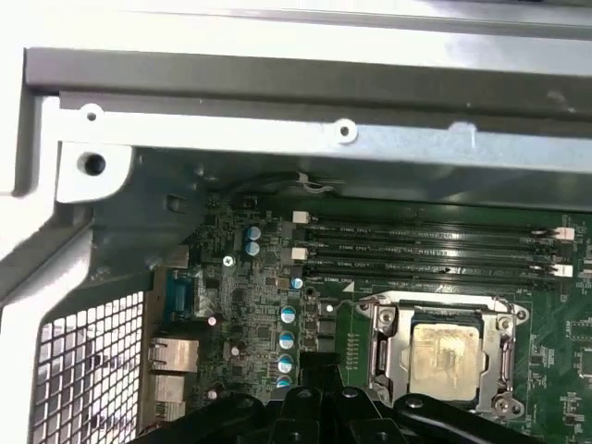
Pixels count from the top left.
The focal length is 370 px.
What is the distance between the camera and the surface at (245, 383) in cm? -> Approx. 21.7 cm.
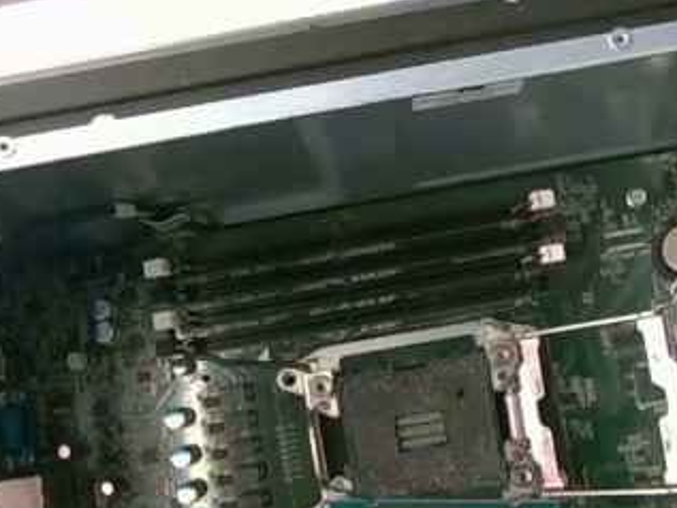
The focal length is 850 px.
What is the distance between the camera and the cpu cover at (530, 408) in cm? -> Approx. 31.1 cm.
